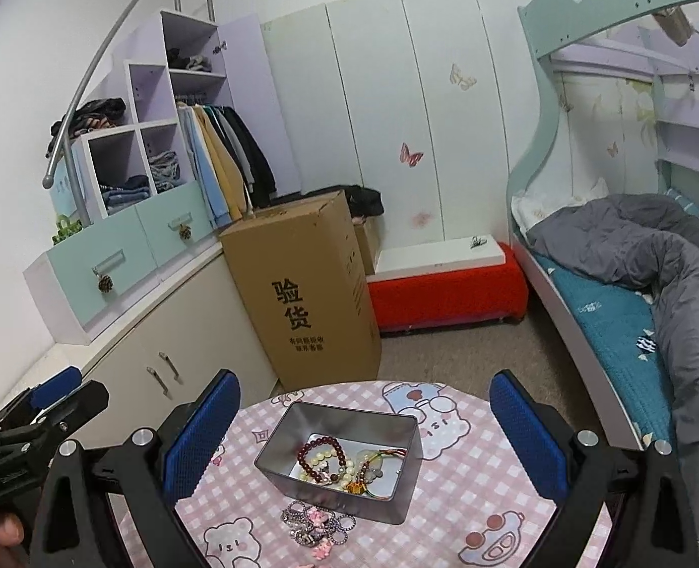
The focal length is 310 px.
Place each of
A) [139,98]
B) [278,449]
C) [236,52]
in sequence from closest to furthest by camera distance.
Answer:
1. [278,449]
2. [139,98]
3. [236,52]

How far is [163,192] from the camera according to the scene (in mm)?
975

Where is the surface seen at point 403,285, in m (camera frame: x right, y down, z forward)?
(0.253, 0.005, 1.451)

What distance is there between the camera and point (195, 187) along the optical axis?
1.141m

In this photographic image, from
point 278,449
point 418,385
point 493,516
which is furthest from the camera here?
point 418,385

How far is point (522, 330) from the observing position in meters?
1.407

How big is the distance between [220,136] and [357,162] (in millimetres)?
722

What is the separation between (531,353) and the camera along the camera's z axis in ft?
4.122

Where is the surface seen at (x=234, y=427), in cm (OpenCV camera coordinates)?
(-17.0, 20.7, 39.8)

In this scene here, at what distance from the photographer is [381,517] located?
8.98 inches

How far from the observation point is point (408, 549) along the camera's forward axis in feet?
0.669

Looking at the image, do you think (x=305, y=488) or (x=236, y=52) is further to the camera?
(x=236, y=52)

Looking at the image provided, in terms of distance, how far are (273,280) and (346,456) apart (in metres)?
0.904

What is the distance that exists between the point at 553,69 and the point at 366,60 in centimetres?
99.9

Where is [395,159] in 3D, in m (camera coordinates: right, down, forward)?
(0.239, -0.656, 1.533)

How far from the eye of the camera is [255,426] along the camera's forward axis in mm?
394

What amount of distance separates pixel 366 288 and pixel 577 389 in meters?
1.053

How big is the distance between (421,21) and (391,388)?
168.2 centimetres

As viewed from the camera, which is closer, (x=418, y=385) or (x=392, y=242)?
(x=418, y=385)

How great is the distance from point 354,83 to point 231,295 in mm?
1200

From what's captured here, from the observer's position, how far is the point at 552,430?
0.067 metres

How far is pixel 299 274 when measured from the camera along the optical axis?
3.669 ft

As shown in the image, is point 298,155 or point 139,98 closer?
point 139,98
